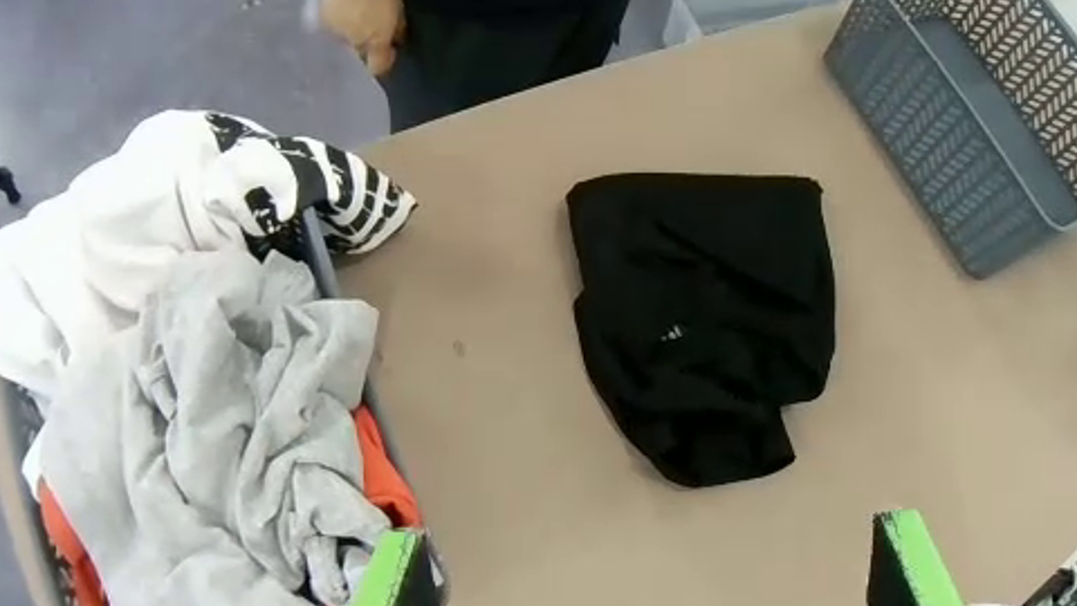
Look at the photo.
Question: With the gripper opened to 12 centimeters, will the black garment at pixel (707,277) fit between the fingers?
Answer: No

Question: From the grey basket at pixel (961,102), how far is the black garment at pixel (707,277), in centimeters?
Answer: Approximately 27 centimeters.

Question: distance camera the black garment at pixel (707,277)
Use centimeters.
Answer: Estimated at 61 centimeters.

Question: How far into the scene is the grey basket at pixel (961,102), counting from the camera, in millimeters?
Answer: It's 645 millimeters away.

